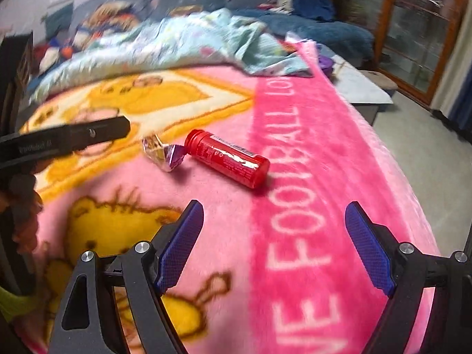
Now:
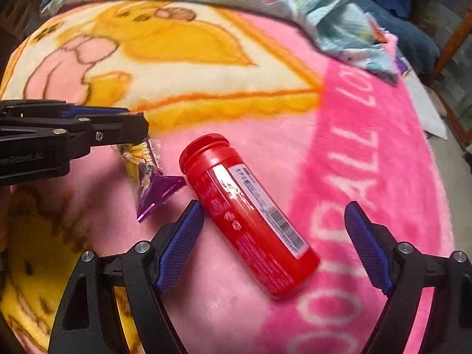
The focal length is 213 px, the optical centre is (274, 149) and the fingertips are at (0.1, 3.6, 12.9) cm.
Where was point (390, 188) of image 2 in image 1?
[312, 131]
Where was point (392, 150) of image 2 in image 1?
[311, 113]
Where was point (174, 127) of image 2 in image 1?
[175, 137]
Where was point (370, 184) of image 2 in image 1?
[297, 132]
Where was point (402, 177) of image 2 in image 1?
[321, 124]
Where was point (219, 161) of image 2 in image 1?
[204, 137]
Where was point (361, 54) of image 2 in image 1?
[279, 66]
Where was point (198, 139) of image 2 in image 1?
[191, 131]
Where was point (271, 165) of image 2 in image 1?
[232, 138]
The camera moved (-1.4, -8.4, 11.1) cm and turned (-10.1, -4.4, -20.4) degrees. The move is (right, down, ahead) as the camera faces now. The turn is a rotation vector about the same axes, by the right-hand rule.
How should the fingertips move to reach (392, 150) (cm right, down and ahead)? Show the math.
Match in image 1: (311, 113)
Lens distortion: noticeable, but triangulation still works here
Without the rotation = (311, 113) rotated by (10.1, 4.4, 20.4) degrees = (348, 92)
Disparity in y = 92 − 150 = -58 px
Pixels from centre = 92 − 149 = -57 px
Depth = (focal length × move down − pixels from centre × move ahead) ÷ disparity = (213 × (-8.4) − (-57) × 11.1) ÷ (-58) = (-1789.2 − (-632.7)) ÷ (-58) = -1156.5 ÷ (-58) = 19.9 cm
Right of the camera ≈ 12.3 cm
Down from the camera ≈ 0.2 cm
Offset = (right, down, depth) − fingertips = (12.3, 0.2, 19.9) − (0.1, 3.6, 12.9) = (12.2, -3.4, 7.0) cm
Would closing now pinch that exact spot? no
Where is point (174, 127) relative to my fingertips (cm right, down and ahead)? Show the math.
Match in image 1: (175, 137)
Lens distortion: too large to triangulate
Depth by eye ≈ 14.4 cm
Right of the camera ≈ -7.4 cm
Down from the camera ≈ -1.6 cm
Offset = (right, down, depth) − fingertips = (-7.4, -1.6, 14.4) − (0.1, 3.6, 12.9) = (-7.5, -5.2, 1.5) cm
Would closing now pinch that exact spot? no
